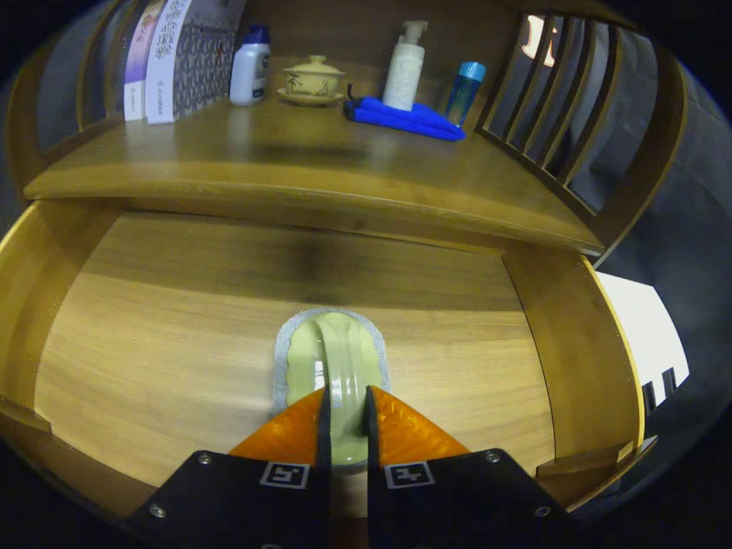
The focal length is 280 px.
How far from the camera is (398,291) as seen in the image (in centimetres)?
26.5

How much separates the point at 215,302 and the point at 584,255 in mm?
339

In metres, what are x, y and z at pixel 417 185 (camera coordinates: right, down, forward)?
(0.034, -0.067, 0.176)

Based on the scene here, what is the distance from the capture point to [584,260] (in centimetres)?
20.9

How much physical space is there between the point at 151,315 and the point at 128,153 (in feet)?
0.51

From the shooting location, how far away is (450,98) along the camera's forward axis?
314mm

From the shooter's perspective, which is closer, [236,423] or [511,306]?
[236,423]

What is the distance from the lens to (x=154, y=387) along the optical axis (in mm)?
147

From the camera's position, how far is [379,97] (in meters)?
0.36

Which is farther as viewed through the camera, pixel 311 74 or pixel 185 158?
pixel 311 74

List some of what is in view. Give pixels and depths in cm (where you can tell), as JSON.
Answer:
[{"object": "blue folded cloth", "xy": [402, 119], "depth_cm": 26.8}, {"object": "blue cap", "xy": [257, 36]}, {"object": "countertop stand book boxes", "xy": [185, 45]}, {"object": "wooden drawer", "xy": [9, 297]}, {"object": "lidded ceramic cup", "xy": [313, 80], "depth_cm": 24.9}, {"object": "white pump bottle", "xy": [405, 67], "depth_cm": 26.8}]

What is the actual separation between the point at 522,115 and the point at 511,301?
0.31 m

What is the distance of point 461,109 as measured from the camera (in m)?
0.32

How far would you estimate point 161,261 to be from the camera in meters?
0.22

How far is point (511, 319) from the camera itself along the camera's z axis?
0.28m

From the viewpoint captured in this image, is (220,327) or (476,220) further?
(220,327)

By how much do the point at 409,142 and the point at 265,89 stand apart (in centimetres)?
20.8

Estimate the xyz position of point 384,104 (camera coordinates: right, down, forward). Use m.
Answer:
(0.028, -0.257, 0.313)
